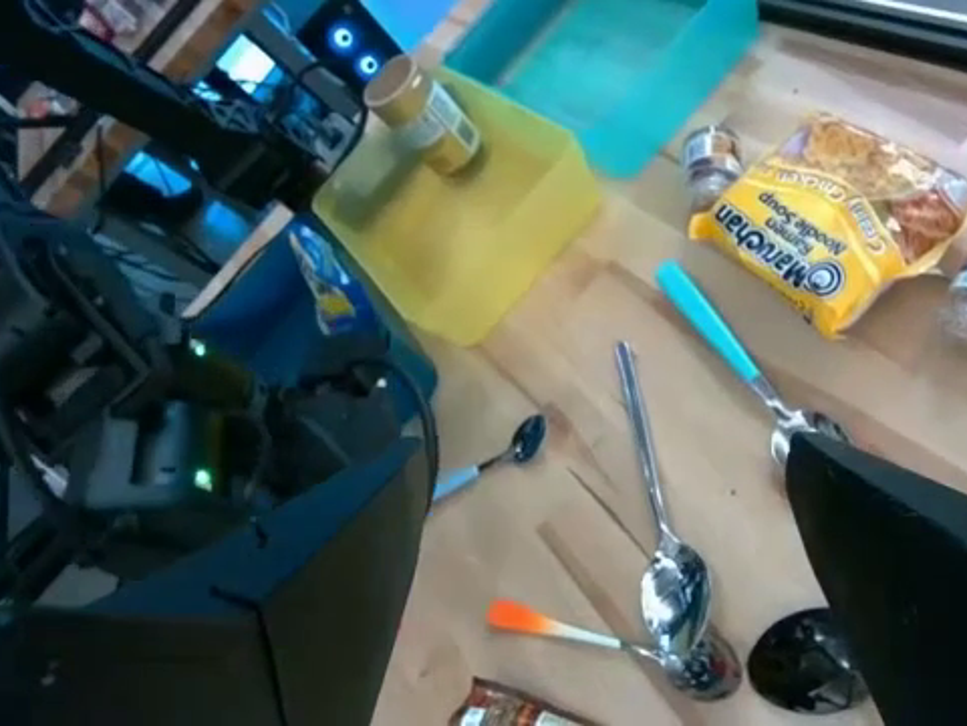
side-to-side offset of the spoon at pixel (675, 587) from fingertips Answer: Right: 5.1 centimeters
How far to go forward till I'm level with the spoon at pixel (675, 587)? Answer: 18.9 centimeters
to reach the snack packet at pixel (841, 218) do the jaws go right? Answer: Yes
How much does the wrist need to advance for the fingertips to be even with the snack packet at pixel (841, 218)? Answer: 27.7 centimeters
Along the gripper frame's vertical axis, how far is the spoon at pixel (675, 587) from where the gripper points? Answer: Down: 18.2 centimeters
